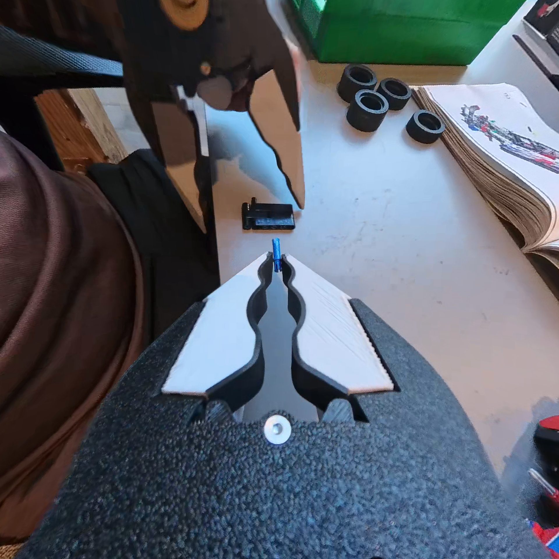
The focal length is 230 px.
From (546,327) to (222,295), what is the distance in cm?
30.2

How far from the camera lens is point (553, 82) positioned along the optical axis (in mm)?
409

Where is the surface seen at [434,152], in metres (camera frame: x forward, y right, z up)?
(0.290, 0.191, 0.157)

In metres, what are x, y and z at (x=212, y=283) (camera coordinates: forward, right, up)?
(0.290, -0.082, -0.005)

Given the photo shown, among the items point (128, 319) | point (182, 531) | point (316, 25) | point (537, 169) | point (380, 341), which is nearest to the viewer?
point (182, 531)

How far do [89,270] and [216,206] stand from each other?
118 mm

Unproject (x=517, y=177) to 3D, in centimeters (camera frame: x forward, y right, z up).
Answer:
(24.0, 24.4, 10.5)

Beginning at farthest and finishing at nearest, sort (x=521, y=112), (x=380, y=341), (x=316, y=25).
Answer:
(x=521, y=112) > (x=316, y=25) > (x=380, y=341)

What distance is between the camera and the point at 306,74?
0.308m

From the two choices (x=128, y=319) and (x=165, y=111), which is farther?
(x=128, y=319)

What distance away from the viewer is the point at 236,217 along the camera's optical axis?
214 millimetres

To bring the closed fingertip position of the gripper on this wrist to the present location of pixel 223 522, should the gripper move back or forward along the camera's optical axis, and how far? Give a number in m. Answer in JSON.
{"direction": "back", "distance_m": 0.113}

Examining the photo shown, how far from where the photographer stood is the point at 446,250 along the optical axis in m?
0.236

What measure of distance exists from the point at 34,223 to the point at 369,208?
0.905 ft

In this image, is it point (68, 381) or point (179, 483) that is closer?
point (179, 483)

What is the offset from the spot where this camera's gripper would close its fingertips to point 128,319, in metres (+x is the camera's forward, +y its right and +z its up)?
(0.075, -0.146, -0.053)

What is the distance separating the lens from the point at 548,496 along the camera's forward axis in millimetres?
166

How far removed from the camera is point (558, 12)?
1.448 feet

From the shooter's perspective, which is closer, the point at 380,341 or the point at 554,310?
the point at 380,341

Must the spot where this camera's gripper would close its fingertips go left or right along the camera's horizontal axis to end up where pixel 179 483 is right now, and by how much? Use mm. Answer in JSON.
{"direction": "left", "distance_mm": 18}

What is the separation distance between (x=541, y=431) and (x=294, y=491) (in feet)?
0.821

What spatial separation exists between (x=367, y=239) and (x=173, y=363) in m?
0.206

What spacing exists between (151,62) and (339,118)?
0.220m

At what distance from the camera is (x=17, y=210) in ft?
0.505

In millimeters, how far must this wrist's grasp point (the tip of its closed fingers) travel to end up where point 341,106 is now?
261

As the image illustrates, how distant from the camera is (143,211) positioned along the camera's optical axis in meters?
0.295

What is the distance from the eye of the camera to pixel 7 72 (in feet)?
0.829
